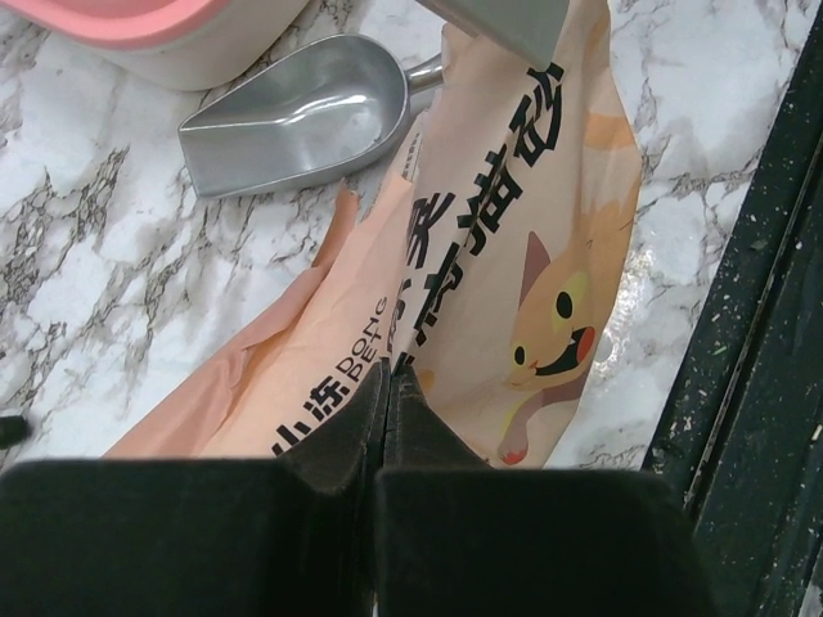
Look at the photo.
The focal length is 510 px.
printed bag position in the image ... <516, 259>
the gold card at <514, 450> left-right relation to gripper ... Not in view.
